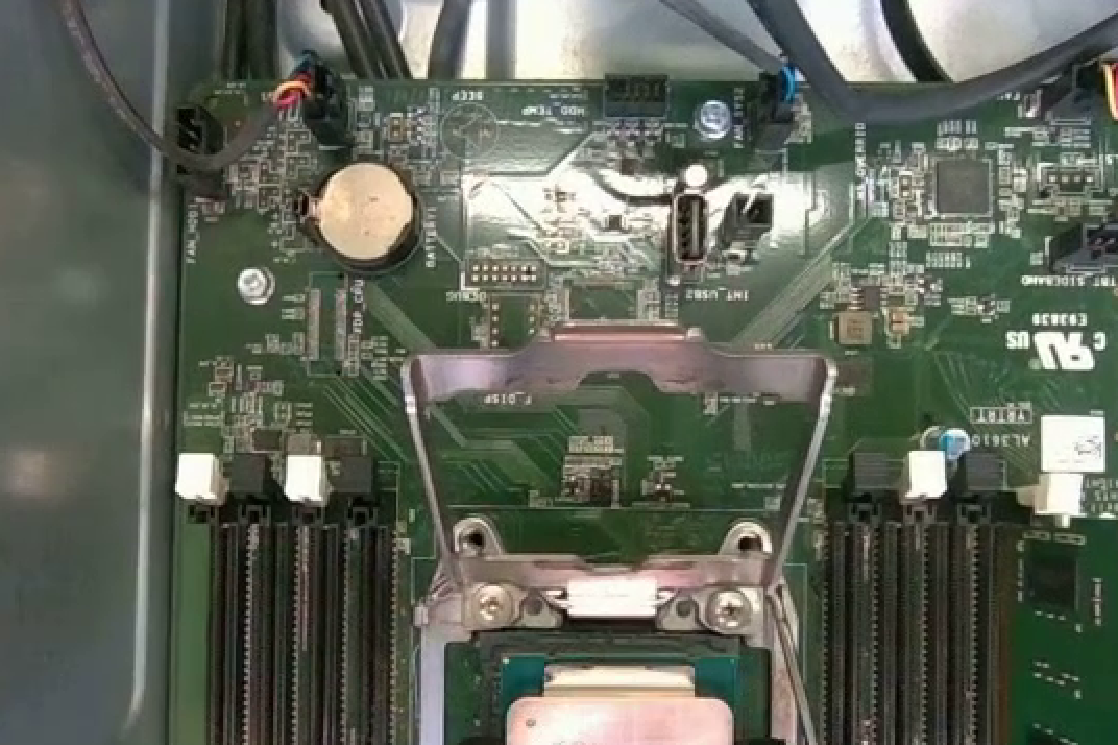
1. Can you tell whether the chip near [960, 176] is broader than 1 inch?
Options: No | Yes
No
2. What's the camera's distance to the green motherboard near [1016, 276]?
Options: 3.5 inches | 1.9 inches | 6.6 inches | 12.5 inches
6.6 inches
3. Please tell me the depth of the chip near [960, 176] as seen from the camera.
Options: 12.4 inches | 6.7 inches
6.7 inches
